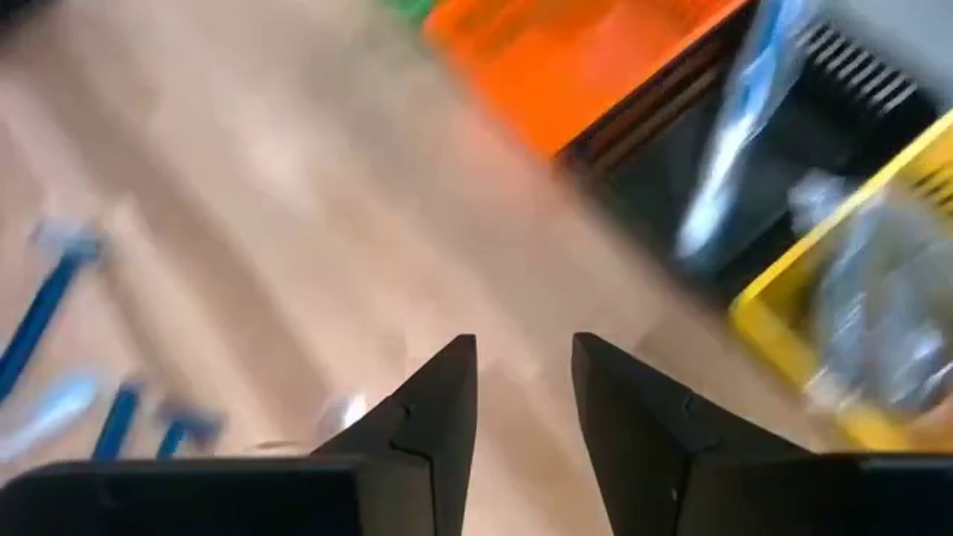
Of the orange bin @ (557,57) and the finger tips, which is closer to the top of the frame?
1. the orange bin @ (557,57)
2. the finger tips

1. the orange bin @ (557,57)

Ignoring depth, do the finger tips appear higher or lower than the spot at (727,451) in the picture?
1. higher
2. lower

1. higher

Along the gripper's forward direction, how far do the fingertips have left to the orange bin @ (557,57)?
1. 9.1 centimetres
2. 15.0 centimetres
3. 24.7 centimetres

3. 24.7 centimetres

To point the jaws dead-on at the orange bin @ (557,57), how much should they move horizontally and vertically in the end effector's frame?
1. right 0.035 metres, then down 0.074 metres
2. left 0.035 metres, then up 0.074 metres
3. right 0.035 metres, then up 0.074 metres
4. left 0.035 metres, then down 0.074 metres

3. right 0.035 metres, then up 0.074 metres

